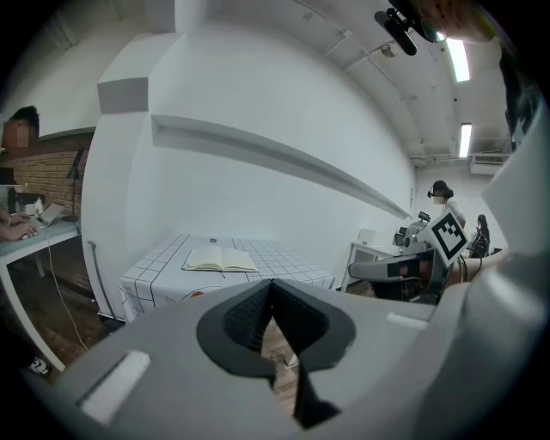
**Who's closer to the camera, the spot at pixel (394, 210) or the open notebook @ (221, 259)? Answer in JSON.**
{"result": "open notebook @ (221, 259)"}

**Work out whether the spot at pixel (317, 188) or the spot at pixel (334, 235) is the more distant one. Answer in JSON.**
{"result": "spot at pixel (334, 235)"}

**Which is closer to where the photo was taken from, the spot at pixel (226, 178) or the spot at pixel (320, 218)? Answer in JSON.**
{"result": "spot at pixel (226, 178)"}

**How much distance lies between the open notebook @ (221, 259) and the spot at pixel (334, 235), point to point? (in millimeters) Answer in JSON.**
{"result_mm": 1170}

**Tell me how far into the scene the spot at pixel (255, 100) sits, measured from the camera. (in millimeters) Answer in JSON.**
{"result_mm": 650}

**Estimate the distance that separates the spot at pixel (255, 100) and the spot at pixel (320, 218). (in millimeters) Answer in JSON.**
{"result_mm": 1076}

